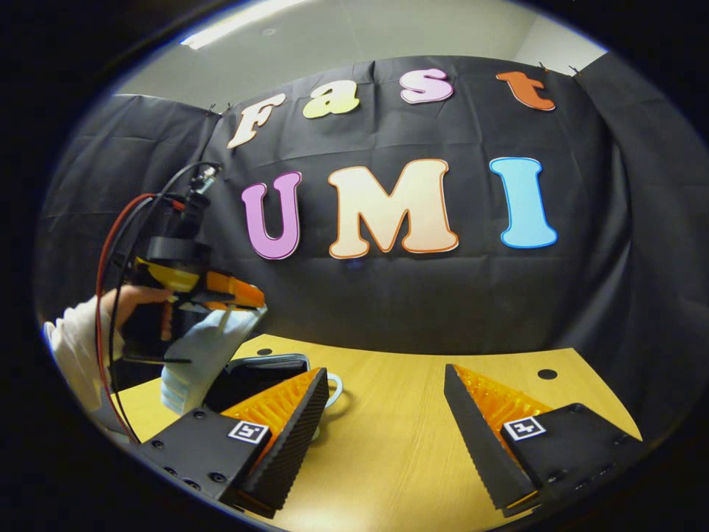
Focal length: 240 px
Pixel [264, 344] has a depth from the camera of 0.81 metres.
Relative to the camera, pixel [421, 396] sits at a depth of 0.44 metres.
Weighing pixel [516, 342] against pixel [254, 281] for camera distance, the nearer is pixel [516, 342].
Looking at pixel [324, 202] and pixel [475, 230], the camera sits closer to pixel [475, 230].
